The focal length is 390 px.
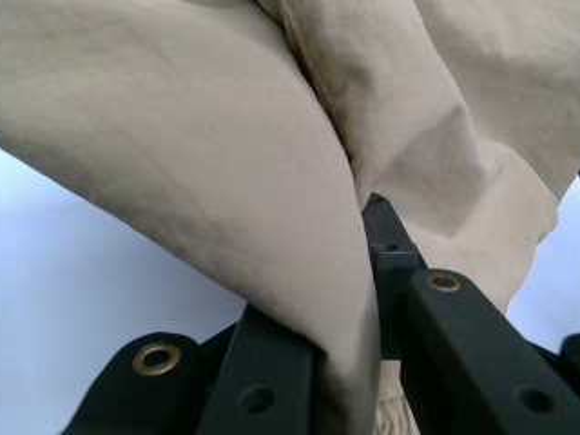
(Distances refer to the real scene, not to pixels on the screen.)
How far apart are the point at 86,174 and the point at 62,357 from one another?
6.41 inches

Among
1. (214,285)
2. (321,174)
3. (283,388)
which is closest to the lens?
(283,388)

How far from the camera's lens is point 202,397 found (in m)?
0.064

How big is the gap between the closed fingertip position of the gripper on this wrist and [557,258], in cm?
36.7

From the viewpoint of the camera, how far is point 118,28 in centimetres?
6.7

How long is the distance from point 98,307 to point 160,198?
16.4cm

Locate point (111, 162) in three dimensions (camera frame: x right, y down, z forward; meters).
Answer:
(-0.028, -0.009, 0.064)

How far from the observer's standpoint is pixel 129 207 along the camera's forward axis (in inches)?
2.64

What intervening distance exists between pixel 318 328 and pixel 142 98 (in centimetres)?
4.9

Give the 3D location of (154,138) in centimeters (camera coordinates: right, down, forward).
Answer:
(-2.2, -1.3, 6.6)

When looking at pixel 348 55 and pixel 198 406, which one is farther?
pixel 348 55

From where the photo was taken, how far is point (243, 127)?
0.071 meters

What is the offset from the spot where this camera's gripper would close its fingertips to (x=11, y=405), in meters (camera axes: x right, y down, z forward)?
(-0.138, 0.080, 0.067)

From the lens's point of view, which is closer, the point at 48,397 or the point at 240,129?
the point at 240,129

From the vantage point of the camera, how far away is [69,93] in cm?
6.5

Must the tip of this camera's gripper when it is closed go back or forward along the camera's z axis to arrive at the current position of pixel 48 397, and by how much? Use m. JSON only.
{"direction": "forward", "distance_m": 0.073}

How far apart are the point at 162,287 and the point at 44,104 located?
16.7 cm

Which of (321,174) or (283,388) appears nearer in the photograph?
(283,388)

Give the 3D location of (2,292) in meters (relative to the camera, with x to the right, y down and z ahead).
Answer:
(-0.133, 0.035, 0.190)

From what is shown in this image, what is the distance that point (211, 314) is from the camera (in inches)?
8.83

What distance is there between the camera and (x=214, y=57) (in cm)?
7.2

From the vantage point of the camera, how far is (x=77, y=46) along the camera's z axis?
66 millimetres

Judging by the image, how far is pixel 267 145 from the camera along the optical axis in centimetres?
7.2

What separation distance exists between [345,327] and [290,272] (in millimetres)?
15

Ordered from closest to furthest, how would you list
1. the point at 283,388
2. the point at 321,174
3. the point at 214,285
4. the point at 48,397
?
1. the point at 283,388
2. the point at 321,174
3. the point at 48,397
4. the point at 214,285

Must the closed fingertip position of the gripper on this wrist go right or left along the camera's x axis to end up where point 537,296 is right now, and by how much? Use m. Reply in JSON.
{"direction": "right", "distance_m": 0.210}

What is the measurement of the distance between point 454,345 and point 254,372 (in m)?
0.030
